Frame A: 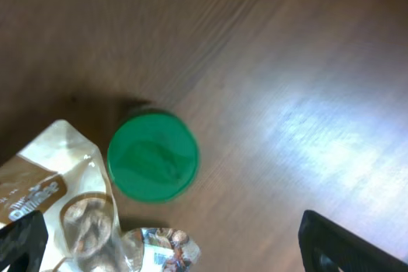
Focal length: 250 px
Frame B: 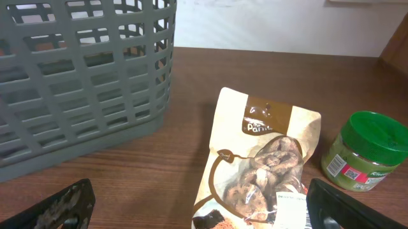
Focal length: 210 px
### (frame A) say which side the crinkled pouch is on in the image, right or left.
left

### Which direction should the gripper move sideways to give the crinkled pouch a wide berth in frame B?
left

